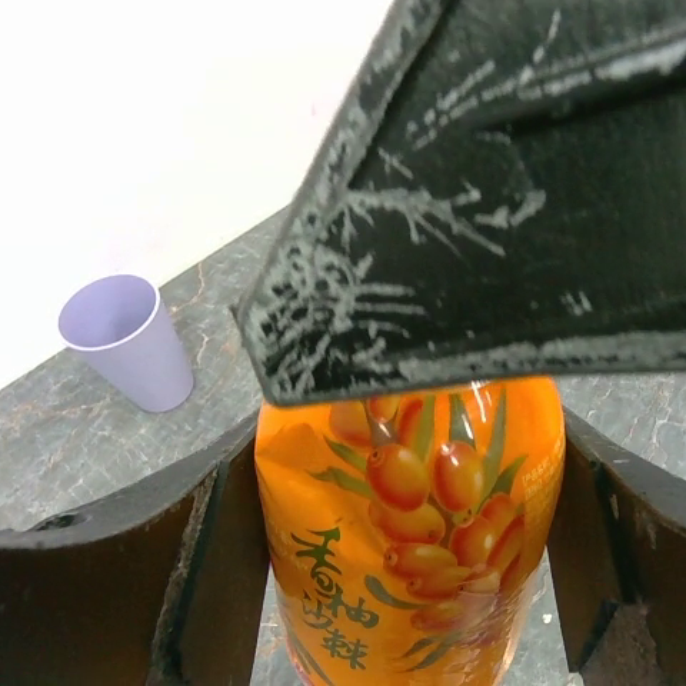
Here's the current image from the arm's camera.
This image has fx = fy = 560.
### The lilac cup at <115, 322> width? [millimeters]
About 82 millimeters across.

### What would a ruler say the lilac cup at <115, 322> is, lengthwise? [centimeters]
I'd guess 14 centimeters.

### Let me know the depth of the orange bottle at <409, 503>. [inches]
Its depth is about 4 inches.

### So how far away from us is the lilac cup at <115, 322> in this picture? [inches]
Looks like 21 inches.

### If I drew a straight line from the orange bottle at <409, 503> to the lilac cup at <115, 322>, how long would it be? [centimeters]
Around 52 centimeters, point to point.

